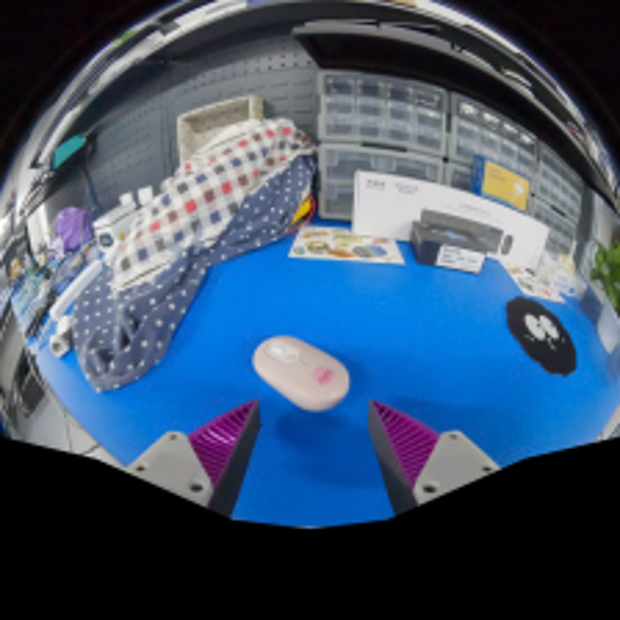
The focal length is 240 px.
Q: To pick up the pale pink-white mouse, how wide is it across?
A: approx. 5.7 cm
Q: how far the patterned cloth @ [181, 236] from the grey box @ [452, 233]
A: approx. 50.7 cm
